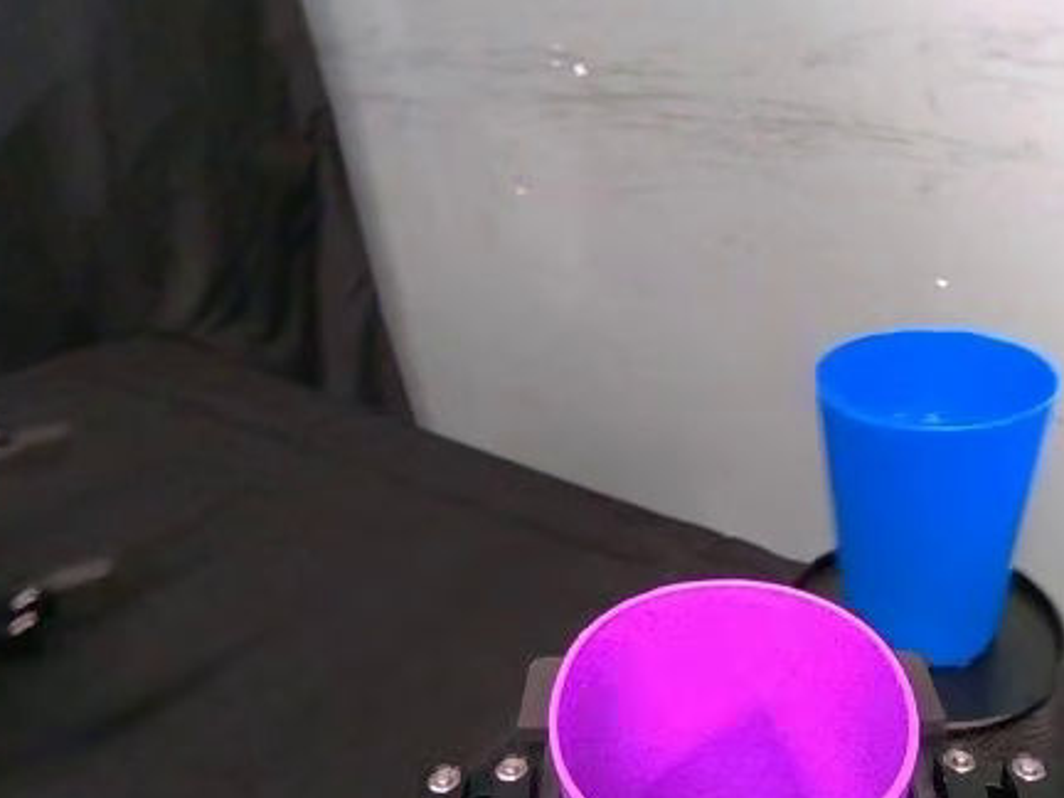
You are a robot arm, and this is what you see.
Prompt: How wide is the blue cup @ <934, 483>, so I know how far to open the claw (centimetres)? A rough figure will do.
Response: 5 centimetres

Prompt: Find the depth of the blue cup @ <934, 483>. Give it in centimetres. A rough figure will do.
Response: 24 centimetres

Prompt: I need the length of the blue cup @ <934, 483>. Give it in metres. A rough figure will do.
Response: 0.10 metres

